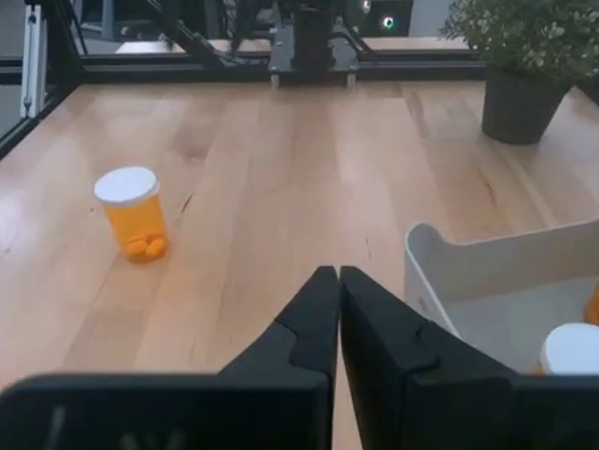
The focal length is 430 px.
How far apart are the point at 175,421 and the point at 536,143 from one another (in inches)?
20.72

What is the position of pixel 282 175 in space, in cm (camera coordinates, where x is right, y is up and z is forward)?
(-1.8, 5.0, 43.2)

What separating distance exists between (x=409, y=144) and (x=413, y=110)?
0.280ft

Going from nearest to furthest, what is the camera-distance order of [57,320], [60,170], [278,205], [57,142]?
[57,320]
[278,205]
[60,170]
[57,142]

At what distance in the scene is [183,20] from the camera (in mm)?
579

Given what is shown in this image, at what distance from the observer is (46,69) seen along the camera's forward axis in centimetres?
57.9

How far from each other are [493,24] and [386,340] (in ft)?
1.27

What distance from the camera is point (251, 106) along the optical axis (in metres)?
0.56

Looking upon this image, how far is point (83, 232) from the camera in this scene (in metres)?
0.37

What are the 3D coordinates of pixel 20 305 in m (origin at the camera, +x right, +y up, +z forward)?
(-0.206, -0.059, 0.310)

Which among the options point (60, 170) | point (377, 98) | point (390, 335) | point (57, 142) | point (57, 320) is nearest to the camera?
point (390, 335)

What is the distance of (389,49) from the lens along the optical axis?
650mm

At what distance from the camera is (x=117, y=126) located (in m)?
0.52

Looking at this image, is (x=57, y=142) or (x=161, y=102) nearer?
(x=57, y=142)

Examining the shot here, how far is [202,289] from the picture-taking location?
0.32 meters

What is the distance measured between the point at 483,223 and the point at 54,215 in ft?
1.27

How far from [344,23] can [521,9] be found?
285 millimetres

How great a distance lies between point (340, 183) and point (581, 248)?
0.21 meters

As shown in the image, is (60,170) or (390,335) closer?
(390,335)

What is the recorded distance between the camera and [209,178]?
0.43 metres

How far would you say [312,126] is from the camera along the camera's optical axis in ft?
1.68

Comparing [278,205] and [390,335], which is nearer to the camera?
[390,335]

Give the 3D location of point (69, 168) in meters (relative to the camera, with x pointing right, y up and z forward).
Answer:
(-0.246, 0.060, 0.451)
